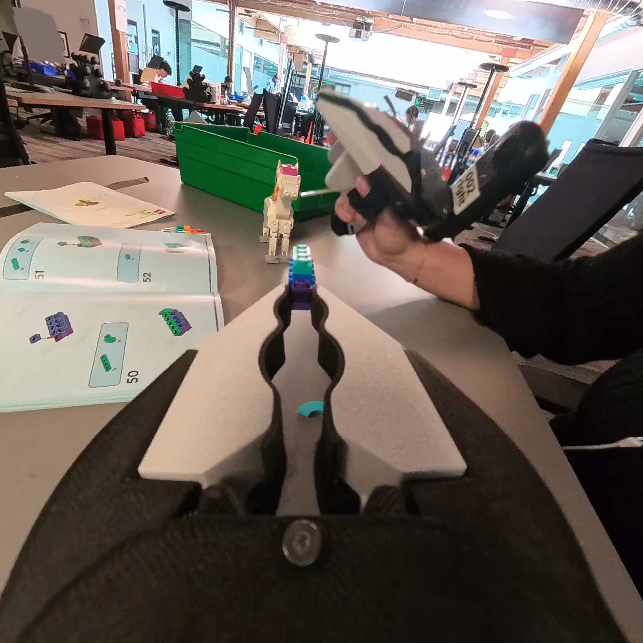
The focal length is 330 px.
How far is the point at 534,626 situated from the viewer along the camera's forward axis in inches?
1.73

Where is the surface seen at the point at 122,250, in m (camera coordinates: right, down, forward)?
(-0.187, -0.067, 0.297)

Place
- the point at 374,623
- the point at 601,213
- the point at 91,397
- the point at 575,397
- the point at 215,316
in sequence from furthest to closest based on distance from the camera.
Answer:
the point at 601,213, the point at 575,397, the point at 215,316, the point at 91,397, the point at 374,623

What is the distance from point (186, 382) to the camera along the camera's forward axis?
3.25 inches

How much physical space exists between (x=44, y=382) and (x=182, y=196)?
46.0 cm

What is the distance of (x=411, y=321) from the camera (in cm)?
35.2

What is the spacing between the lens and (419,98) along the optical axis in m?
4.556

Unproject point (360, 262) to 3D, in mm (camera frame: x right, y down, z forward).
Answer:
(55, -85, 465)

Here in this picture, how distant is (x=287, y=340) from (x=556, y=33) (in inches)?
268.45

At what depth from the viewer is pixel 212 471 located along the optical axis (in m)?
0.063

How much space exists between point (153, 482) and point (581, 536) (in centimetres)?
23.3

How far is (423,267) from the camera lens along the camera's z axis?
379mm

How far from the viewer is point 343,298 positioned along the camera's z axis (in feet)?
1.198

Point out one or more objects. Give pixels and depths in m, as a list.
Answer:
- green bin (249, 167): 0.526 m
- white brick animal (280, 213): 0.384 m
- grey table (22, 499): 0.141 m
- open instruction booklet (84, 310): 0.234 m

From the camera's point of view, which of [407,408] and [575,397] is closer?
[407,408]

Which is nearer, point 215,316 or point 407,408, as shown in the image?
point 407,408

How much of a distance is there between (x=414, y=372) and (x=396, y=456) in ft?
0.089

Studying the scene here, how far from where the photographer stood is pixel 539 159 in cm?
25.9
